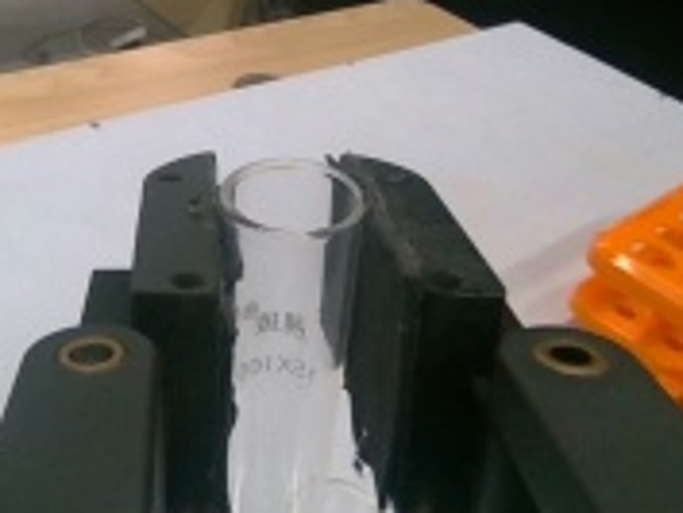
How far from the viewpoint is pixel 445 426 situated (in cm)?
8.6

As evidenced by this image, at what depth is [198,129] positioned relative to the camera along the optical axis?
0.453m

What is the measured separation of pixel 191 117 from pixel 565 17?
3.394 ft

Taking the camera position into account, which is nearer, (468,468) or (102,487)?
(102,487)

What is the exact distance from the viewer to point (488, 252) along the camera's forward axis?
424mm

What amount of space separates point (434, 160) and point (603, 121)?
0.492ft

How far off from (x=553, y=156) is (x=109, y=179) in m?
0.267

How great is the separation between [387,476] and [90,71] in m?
0.481

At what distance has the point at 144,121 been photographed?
1.462ft

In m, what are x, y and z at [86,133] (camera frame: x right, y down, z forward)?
(-0.133, -0.065, 0.423)

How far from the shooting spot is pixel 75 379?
0.068 metres

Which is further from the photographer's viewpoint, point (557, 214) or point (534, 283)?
point (557, 214)

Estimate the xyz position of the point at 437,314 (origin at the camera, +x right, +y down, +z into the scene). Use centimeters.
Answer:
(0.9, 0.5, 8.3)

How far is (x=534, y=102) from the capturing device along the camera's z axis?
0.574 m

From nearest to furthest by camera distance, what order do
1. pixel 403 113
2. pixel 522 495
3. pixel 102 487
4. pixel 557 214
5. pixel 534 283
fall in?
pixel 102 487 < pixel 522 495 < pixel 534 283 < pixel 557 214 < pixel 403 113

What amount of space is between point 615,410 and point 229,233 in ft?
0.133

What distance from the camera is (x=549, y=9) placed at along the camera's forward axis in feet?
4.506

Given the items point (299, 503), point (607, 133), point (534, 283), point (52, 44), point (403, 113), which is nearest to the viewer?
point (299, 503)

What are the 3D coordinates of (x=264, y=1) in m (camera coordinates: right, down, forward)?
(-0.184, -0.605, 1.964)

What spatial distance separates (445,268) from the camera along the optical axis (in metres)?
0.087

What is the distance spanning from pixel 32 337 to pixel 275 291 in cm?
24.1

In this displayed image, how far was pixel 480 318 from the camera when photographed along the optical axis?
3.27 inches

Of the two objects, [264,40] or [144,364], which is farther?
[264,40]
